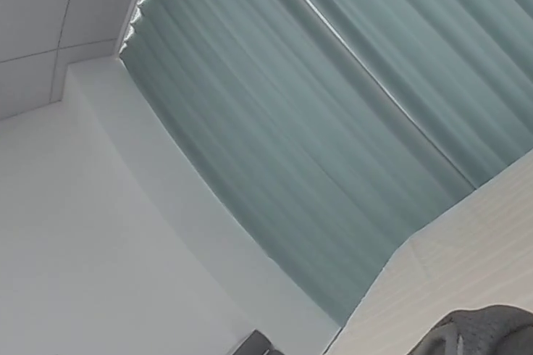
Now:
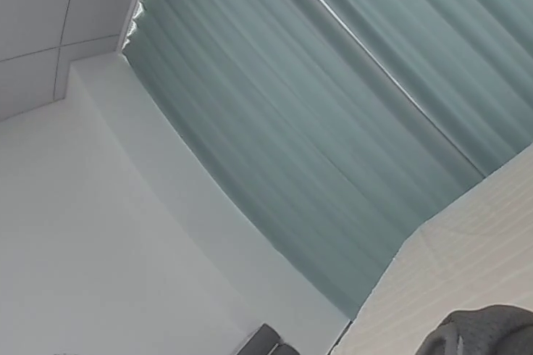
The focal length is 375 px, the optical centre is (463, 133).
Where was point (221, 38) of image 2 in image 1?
[217, 46]
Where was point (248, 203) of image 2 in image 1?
[241, 210]
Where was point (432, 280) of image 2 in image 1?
[419, 291]
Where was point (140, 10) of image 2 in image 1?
[137, 15]
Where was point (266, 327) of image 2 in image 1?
[257, 333]
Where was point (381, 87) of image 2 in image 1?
[374, 98]
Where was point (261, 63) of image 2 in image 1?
[256, 71]
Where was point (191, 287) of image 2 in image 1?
[183, 292]
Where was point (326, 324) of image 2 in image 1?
[317, 331]
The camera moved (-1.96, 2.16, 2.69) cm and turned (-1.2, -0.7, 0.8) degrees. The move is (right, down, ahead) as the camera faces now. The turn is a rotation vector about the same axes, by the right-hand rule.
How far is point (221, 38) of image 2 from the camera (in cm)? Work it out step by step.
Same point in image 1: (217, 46)
Lens distortion: too large to triangulate
Estimated depth ≈ 208.5 cm
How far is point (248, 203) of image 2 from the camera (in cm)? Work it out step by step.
Same point in image 1: (241, 210)
Lens distortion: too large to triangulate
Estimated depth ≈ 247.1 cm
